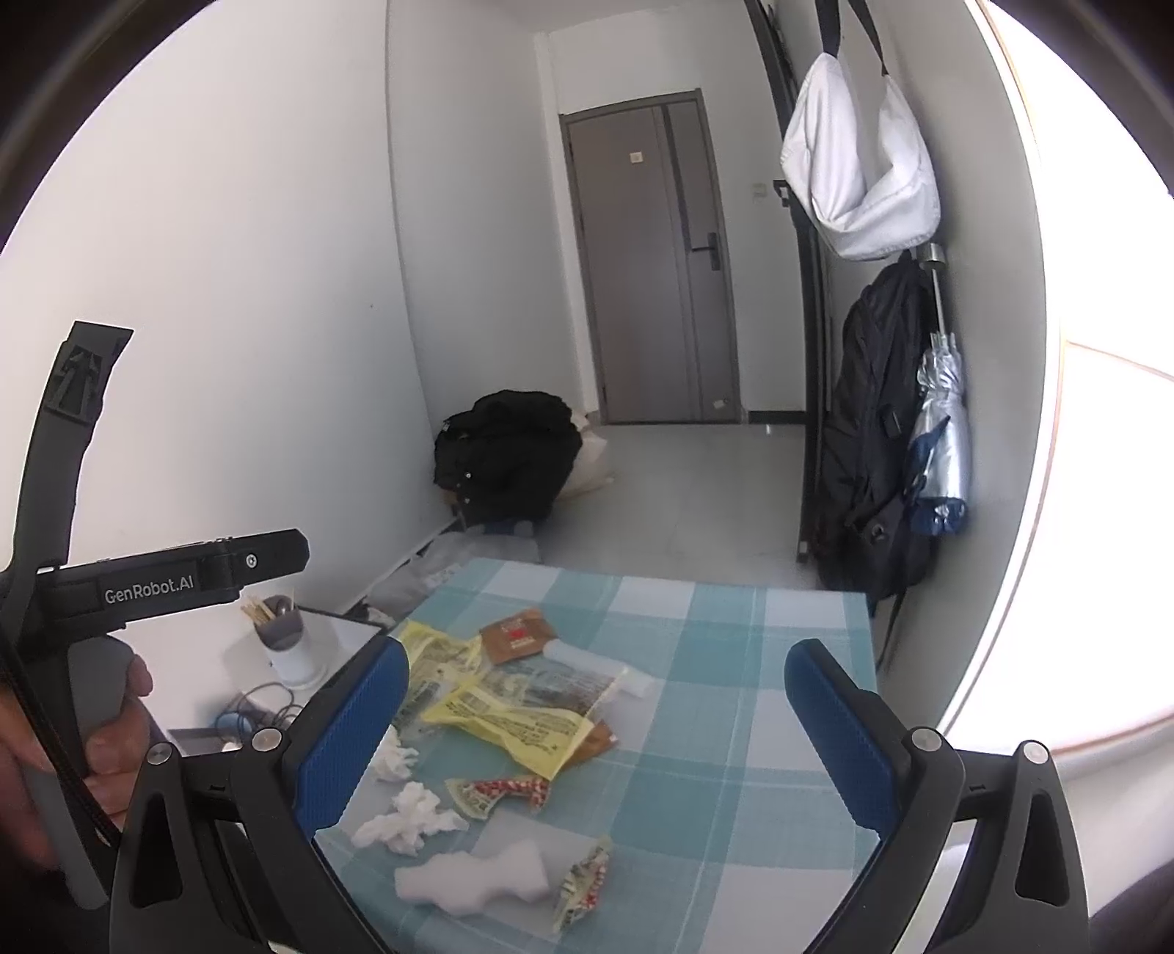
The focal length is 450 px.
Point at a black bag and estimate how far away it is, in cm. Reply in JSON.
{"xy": [507, 455], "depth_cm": 124.8}
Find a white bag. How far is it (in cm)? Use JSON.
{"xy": [866, 223], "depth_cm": 35.6}
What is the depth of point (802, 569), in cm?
114.9
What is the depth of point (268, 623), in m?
0.72
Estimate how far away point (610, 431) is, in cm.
260.5
